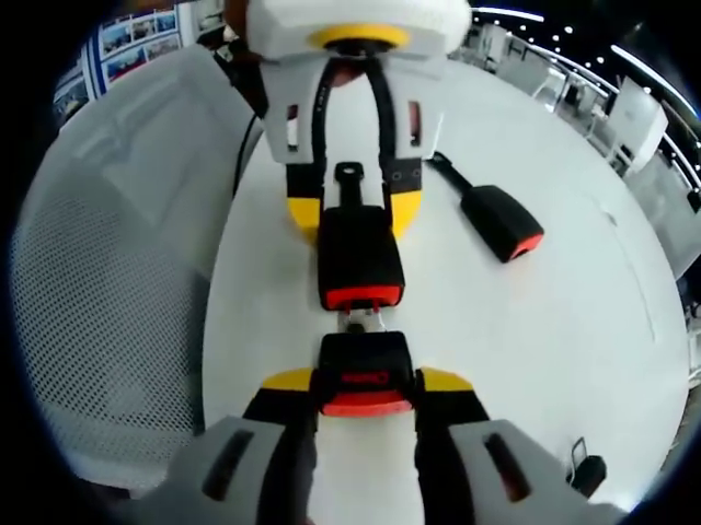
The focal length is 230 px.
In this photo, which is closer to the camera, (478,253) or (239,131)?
(478,253)

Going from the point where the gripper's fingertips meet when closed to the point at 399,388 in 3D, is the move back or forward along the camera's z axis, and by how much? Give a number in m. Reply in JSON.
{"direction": "back", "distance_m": 0.022}

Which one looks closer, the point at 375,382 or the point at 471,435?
the point at 471,435

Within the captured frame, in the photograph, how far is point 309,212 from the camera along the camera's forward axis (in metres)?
0.14

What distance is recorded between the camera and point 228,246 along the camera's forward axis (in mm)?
172

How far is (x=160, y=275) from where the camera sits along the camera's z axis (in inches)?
5.02

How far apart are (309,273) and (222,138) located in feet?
0.69

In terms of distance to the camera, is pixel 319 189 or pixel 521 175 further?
pixel 521 175

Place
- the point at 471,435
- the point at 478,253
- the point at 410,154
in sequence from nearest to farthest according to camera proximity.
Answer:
the point at 471,435 → the point at 410,154 → the point at 478,253

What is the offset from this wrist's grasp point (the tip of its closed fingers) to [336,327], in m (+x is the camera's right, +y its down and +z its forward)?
(-0.018, -0.025, 0.017)

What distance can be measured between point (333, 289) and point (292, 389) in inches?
2.41

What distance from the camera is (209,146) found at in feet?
0.62

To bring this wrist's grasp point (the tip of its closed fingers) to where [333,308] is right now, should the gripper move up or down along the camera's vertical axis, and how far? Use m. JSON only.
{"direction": "up", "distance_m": 0.037}

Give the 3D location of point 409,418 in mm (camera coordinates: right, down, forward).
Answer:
(29, 88, 114)

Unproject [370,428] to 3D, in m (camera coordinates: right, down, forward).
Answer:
(0.007, 0.092, 0.111)

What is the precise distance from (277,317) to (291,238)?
0.211 ft

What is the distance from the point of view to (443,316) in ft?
0.48

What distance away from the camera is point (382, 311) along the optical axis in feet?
0.49

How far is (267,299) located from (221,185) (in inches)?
6.15

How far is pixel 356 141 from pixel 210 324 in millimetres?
248

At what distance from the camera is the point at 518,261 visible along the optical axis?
0.17m

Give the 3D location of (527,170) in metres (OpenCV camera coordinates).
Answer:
(0.249, -0.147, 0.254)

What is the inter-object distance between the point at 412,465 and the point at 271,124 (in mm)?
208

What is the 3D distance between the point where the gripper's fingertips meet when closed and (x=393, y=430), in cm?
3.9

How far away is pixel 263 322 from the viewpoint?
14.2 centimetres

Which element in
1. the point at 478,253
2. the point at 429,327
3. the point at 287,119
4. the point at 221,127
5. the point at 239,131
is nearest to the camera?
the point at 287,119

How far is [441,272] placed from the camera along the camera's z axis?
164mm
